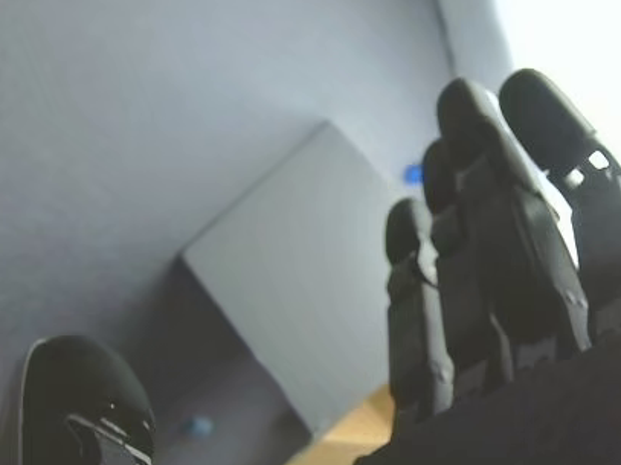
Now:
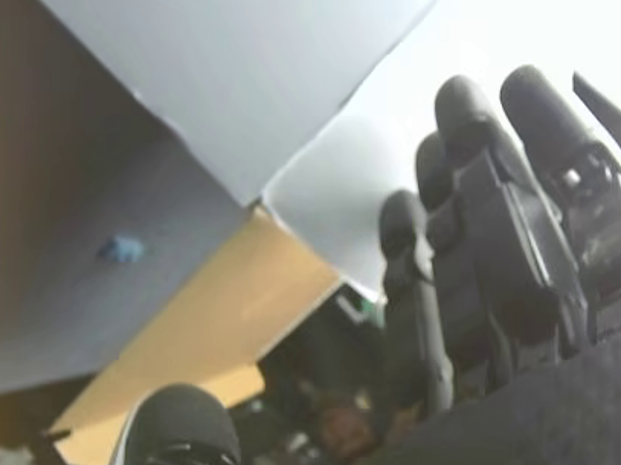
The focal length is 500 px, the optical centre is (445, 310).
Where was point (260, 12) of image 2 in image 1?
[339, 315]
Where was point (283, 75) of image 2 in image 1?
[348, 353]
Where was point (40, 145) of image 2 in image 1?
[169, 357]
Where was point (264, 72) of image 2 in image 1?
[337, 350]
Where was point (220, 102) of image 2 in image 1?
[308, 365]
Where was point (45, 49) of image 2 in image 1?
[193, 303]
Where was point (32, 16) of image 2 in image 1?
[192, 286]
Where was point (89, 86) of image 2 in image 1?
[212, 321]
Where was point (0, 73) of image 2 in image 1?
[161, 317]
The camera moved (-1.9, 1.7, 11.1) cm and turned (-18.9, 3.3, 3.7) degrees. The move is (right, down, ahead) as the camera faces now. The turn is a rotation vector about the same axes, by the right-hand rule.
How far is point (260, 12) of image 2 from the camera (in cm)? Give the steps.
Match in image 1: (339, 315)
Lens distortion: small
With the camera's turn undone = (339, 315) rotated by (18.9, -3.3, -3.7) degrees = (297, 152)
Disparity in y = 152 - 12 = 140 px
Pixels from centre = 152 - 310 = -158 px
Depth = (focal length * move down - pixels from centre * move ahead) / disparity = (500 * 1.7 - (-158) * 11.1) / 140 = (850 - (-1753.8)) / 140 = 2603.8 / 140 = 18.6 cm
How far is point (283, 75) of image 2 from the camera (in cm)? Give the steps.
Match in image 1: (348, 353)
Lens distortion: small
With the camera's turn undone = (348, 353) rotated by (18.9, -3.3, -3.7) degrees = (312, 193)
Disparity in y = 193 - 75 = 118 px
Pixels from centre = 193 - 310 = -117 px
Depth = (focal length * move down - pixels from centre * move ahead) / disparity = (500 * 1.7 - (-117) * 11.1) / 118 = (850 - (-1298.7)) / 118 = 2148.7 / 118 = 18.2 cm
